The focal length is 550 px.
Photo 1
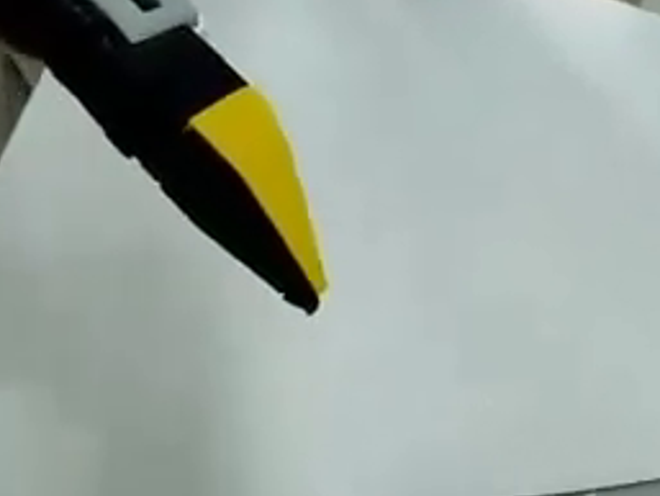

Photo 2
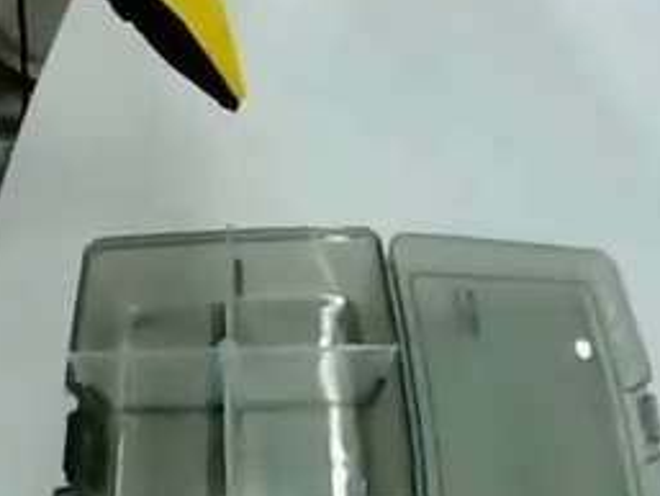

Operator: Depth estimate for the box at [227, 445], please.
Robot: 7.6 inches
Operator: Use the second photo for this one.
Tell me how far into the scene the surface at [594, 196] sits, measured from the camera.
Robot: 12.0 inches
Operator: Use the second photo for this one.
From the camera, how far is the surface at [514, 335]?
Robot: 8.4 inches
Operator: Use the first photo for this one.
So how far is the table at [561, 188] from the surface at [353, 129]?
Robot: 4.9 inches
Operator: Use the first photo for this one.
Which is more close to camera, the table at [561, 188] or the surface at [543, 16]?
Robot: the table at [561, 188]
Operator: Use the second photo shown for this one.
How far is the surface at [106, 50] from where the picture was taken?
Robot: 14.1 inches
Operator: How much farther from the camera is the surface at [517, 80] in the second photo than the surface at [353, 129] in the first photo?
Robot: 2.3 inches
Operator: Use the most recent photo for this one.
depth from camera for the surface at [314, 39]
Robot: 14.6 inches
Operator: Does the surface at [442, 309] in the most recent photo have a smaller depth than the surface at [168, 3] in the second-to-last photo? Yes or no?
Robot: no
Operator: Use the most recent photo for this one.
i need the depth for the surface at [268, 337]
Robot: 9.0 inches
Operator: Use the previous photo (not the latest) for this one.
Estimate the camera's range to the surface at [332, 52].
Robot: 15.0 inches
